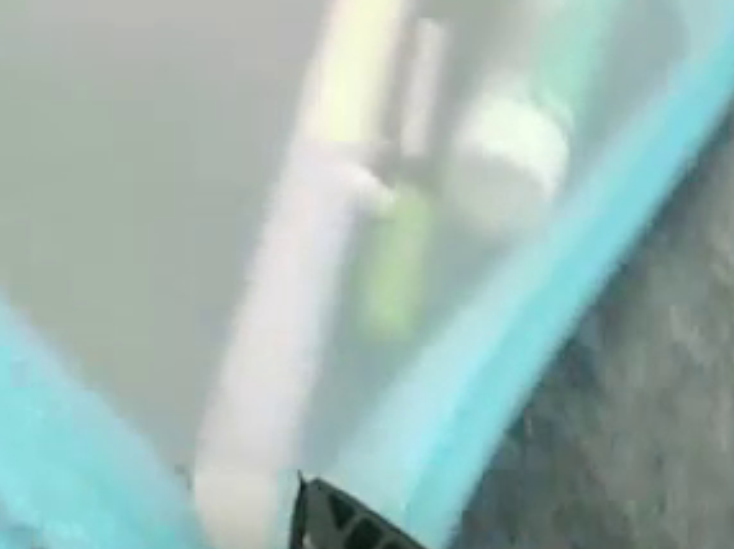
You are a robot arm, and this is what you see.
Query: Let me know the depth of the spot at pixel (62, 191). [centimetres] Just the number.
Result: 19.2
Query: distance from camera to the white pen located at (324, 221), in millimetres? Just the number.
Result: 205
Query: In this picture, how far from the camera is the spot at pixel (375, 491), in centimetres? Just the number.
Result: 19.1
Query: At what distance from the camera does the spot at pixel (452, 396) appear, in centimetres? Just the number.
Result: 20.1
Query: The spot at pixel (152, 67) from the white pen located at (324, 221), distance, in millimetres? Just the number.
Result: 40
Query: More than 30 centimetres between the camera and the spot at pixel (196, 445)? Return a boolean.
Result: False
